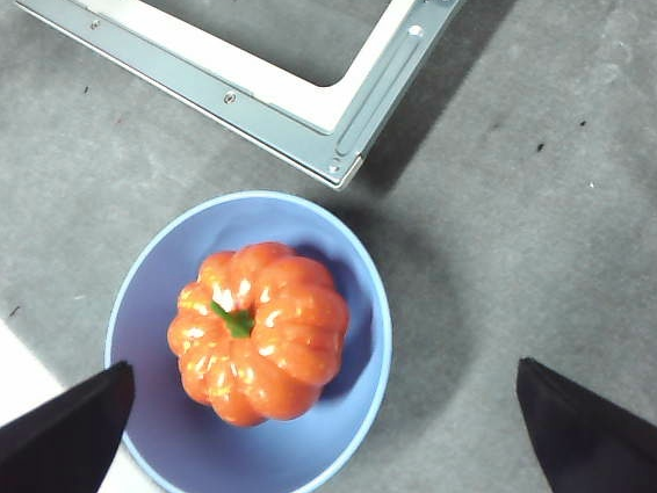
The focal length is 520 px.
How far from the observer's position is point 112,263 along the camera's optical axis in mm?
324

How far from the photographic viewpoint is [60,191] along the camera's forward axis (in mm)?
352

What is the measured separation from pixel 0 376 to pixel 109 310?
0.289 feet

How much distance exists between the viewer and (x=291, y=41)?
1.055ft

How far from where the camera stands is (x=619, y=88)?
25.1 cm

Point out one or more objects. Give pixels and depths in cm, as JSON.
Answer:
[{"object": "pumpkin", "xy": [260, 333], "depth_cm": 21.6}, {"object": "blue bowl", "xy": [232, 461], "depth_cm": 24.1}]

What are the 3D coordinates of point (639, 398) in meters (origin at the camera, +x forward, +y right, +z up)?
(0.220, 0.129, -0.064)

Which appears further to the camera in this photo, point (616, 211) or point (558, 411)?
point (616, 211)

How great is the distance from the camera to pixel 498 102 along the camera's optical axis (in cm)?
26.9

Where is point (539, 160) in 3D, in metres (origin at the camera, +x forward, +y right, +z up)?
(0.256, 0.102, 0.042)

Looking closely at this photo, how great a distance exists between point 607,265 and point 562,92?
0.289ft

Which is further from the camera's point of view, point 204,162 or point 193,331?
point 204,162

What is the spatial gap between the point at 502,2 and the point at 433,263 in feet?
0.48

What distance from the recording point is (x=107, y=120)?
1.163 feet

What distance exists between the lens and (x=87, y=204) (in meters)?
0.34

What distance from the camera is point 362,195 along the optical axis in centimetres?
28.3

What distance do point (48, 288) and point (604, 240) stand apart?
320 mm

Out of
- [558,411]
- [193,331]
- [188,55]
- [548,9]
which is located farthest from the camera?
[188,55]
